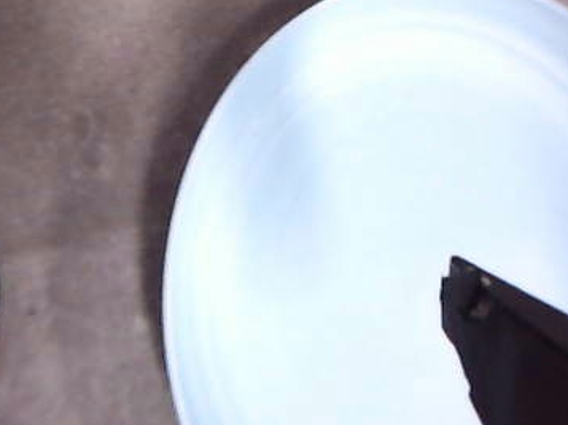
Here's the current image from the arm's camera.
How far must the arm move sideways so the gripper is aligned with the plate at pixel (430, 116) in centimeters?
right: 7.2
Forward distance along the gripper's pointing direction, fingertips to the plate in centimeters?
12.2
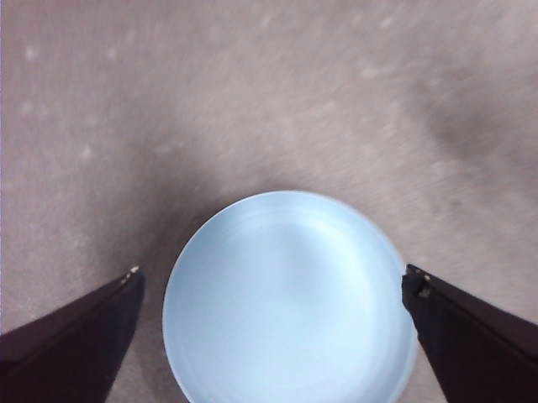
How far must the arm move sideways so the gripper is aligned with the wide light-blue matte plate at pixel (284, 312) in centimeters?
right: 0.8
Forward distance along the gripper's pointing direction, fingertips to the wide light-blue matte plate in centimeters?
15.2
